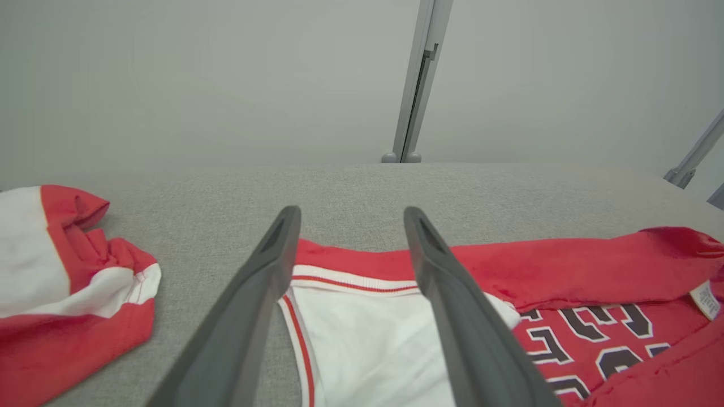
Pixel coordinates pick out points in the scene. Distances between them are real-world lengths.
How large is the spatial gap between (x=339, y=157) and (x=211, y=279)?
51.9 centimetres

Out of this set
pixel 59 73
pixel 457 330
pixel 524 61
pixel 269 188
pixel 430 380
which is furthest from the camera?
pixel 524 61

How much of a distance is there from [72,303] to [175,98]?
52.5 cm

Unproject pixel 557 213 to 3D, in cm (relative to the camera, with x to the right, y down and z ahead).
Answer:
(24.8, 2.0, 34.1)

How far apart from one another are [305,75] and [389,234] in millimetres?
446

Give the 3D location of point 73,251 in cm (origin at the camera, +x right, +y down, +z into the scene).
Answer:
(-20.4, 3.8, 18.7)

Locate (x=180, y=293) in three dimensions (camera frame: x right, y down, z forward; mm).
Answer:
(-138, 73, 208)

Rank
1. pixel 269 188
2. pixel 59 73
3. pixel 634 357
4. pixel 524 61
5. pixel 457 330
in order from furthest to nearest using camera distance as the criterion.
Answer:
1. pixel 524 61
2. pixel 59 73
3. pixel 269 188
4. pixel 634 357
5. pixel 457 330

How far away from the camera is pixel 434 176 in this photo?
39.8 cm

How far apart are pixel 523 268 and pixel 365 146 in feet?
1.689

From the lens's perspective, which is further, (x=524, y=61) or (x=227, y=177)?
(x=524, y=61)

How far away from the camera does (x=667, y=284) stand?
24.1cm

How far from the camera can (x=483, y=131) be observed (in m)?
0.732

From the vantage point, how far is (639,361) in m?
0.188

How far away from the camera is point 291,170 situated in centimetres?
38.0

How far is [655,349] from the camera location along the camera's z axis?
198mm

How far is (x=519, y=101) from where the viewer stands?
69.6cm

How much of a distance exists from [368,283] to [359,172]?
20.2 centimetres

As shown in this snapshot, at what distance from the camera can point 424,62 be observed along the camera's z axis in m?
0.622

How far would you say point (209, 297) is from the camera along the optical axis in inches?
8.15

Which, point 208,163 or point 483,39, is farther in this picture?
point 208,163

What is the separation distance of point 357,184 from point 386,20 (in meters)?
0.390

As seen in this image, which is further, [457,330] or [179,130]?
[179,130]
